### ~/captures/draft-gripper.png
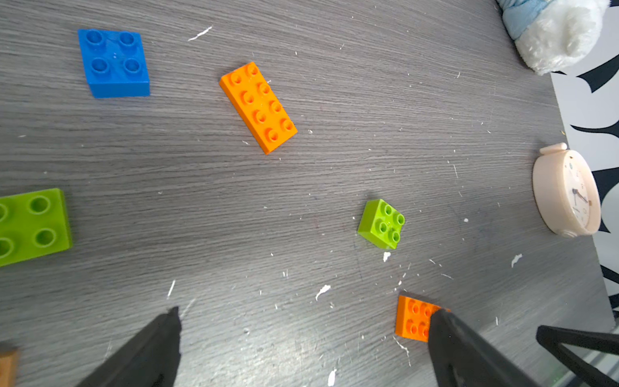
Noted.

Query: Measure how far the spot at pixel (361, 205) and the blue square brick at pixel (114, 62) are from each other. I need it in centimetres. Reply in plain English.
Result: The blue square brick at pixel (114, 62) lies at a distance from the spot at pixel (361, 205) of about 21.2 centimetres.
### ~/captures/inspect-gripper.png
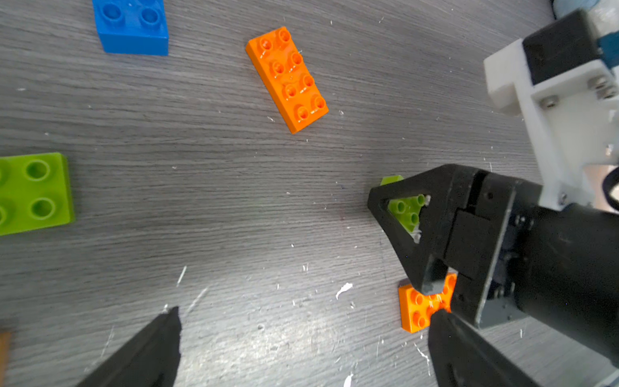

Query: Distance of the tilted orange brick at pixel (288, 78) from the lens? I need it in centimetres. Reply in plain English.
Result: From the viewpoint of this photo, the tilted orange brick at pixel (288, 78) is 18.1 centimetres away.
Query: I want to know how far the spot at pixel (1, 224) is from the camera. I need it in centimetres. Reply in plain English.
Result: The distance from the camera to the spot at pixel (1, 224) comes out to 10.7 centimetres.
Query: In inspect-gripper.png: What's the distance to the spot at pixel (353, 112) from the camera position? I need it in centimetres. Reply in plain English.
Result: Measured from the camera, the spot at pixel (353, 112) is 22.0 centimetres away.
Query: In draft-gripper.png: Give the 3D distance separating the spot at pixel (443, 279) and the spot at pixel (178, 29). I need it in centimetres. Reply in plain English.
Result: The vector from the spot at pixel (443, 279) to the spot at pixel (178, 29) has a length of 33.0 centimetres.
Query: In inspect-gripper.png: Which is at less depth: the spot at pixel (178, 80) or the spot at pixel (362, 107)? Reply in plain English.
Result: Checking the spot at pixel (178, 80) against the spot at pixel (362, 107), the one with less depth is the spot at pixel (178, 80).
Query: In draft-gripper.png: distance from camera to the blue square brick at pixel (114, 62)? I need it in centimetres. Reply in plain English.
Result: The depth of the blue square brick at pixel (114, 62) is 15.2 centimetres.
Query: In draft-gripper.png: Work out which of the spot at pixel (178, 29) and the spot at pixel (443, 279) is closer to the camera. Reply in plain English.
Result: The spot at pixel (178, 29) and the spot at pixel (443, 279) differ in depth, and the closer of them is the spot at pixel (178, 29).
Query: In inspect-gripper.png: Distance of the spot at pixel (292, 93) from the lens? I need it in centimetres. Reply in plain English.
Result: Relative to the camera, the spot at pixel (292, 93) sits at a depth of 17.9 centimetres.
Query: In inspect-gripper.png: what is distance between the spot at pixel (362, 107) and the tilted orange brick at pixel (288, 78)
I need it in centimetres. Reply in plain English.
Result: The distance separating the spot at pixel (362, 107) and the tilted orange brick at pixel (288, 78) is roughly 7.4 centimetres.
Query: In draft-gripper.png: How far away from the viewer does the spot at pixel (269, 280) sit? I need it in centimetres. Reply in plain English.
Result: Looking through the camera, the spot at pixel (269, 280) is about 20.2 centimetres away.
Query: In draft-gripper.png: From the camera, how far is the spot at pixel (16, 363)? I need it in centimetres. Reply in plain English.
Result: The distance from the camera to the spot at pixel (16, 363) comes out to 13.1 centimetres.
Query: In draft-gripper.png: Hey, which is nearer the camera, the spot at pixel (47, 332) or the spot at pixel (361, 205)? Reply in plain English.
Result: Between the spot at pixel (47, 332) and the spot at pixel (361, 205), the lens is nearest to the spot at pixel (47, 332).
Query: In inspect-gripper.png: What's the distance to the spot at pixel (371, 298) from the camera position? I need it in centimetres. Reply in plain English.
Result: The image puts the spot at pixel (371, 298) at a depth of 21.5 centimetres.
